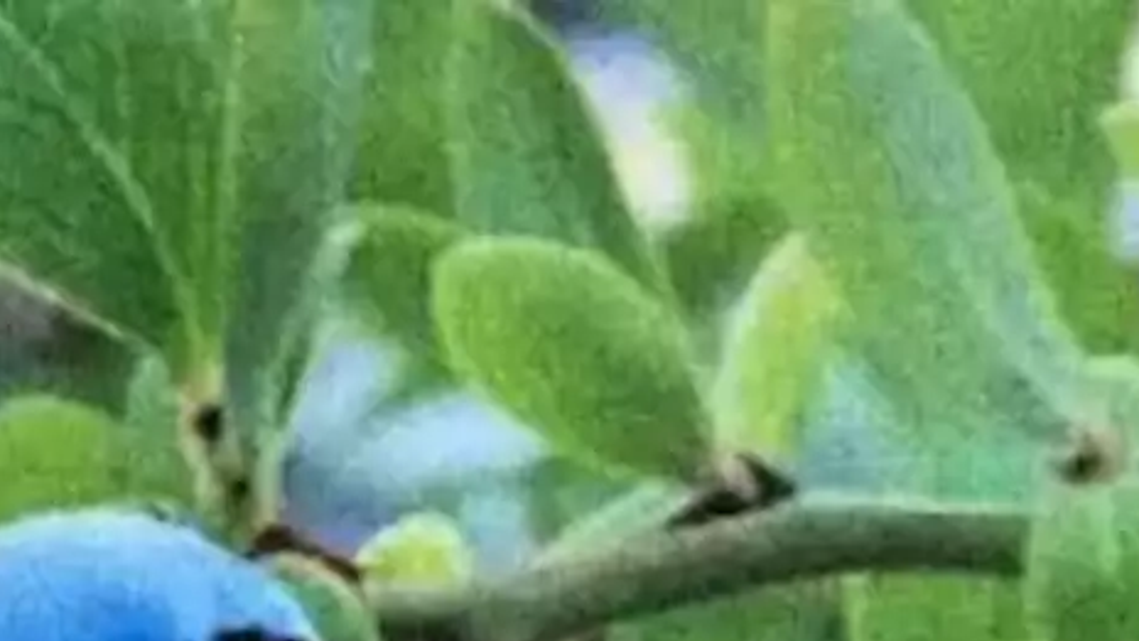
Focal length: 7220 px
I'd like to know the width of the thin stem at (705, 568).
2 mm
How far does the camera sit from the thin stem at (705, 568)?
1: 83 mm
2: 19 mm
3: 177 mm
4: 39 mm
3
